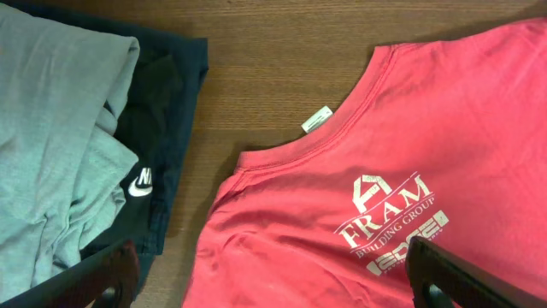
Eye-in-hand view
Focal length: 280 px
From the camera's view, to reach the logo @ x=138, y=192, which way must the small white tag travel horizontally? Left.
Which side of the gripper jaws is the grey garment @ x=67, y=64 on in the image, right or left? Left.
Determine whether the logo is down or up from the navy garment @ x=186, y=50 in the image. Down.
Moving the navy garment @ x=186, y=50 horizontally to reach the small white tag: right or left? Right.
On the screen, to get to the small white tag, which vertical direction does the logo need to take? Up.
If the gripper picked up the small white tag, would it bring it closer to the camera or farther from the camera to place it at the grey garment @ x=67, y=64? Closer.
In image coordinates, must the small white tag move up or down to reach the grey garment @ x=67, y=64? Up.
